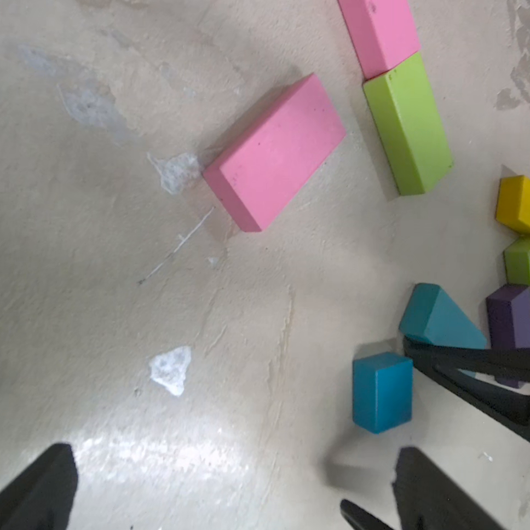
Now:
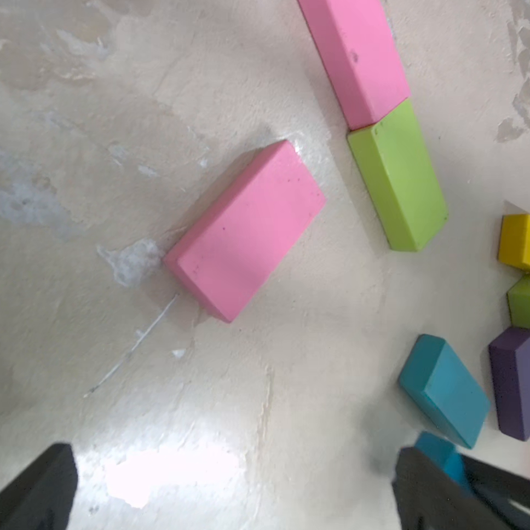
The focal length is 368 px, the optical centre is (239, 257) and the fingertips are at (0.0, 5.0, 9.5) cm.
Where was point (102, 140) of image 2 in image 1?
[154, 59]
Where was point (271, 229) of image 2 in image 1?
[298, 152]
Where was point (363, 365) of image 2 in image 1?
[373, 299]
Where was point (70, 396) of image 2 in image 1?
[121, 285]
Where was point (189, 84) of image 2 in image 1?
[228, 20]
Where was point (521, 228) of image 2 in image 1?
[518, 187]
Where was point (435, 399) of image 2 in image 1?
[434, 342]
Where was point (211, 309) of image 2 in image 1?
[244, 220]
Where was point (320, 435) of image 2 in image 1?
[334, 357]
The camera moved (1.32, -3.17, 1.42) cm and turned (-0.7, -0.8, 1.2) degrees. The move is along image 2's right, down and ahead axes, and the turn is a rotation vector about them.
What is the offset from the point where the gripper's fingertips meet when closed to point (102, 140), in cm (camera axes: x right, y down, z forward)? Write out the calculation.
Match in image 1: (154, 59)
Lens distortion: small
Corrected for the turn = (154, 59) rotated by (0.7, 0.8, -1.2) degrees = (155, 56)
Disparity in y = 56 - 140 = -84 px
Pixels from centre = 56 - 257 = -201 px
Depth = (focal length * move down - pixels from centre * move ahead) / disparity = (368 * (-3.17) - (-201) * 1.42) / (-84) = (-1166.56 - (-285.42)) / (-84) = -881.14 / (-84) = 10.5 cm
Right of the camera ≈ -3.9 cm
Down from the camera ≈ -3.1 cm
From the fingertips = (right, down, depth) - fingertips = (-3.9, -3.1, 10.5) - (0.0, 5.0, 9.5) = (-3.9, -8.1, 1.0) cm
Would closing now pinch that exact spot? no
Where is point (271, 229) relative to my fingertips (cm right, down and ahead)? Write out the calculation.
Match in image 1: (298, 152)
Lens distortion: small
Corrected for the turn = (298, 152) rotated by (0.7, 0.8, -1.2) degrees = (301, 146)
Disparity in y = 146 - 229 = -83 px
Pixels from centre = 146 - 257 = -111 px
Depth = (focal length * move down - pixels from centre * move ahead) / disparity = (368 * (-3.17) - (-111) * 1.42) / (-83) = (-1166.56 - (-157.62)) / (-83) = -1008.94 / (-83) = 12.2 cm
Right of the camera = (x - centre x) * depth / focal length = (271 - 239) * 12.2 / 368 = 1.1 cm
Down from the camera = (y - centre y) * depth / focal length = (229 - 257) * 12.2 / 368 = -0.9 cm
From the fingertips = (right, down, depth) - fingertips = (1.1, -0.9, 12.2) - (0.0, 5.0, 9.5) = (1.1, -5.9, 2.7) cm
Would closing now pinch that exact spot? no
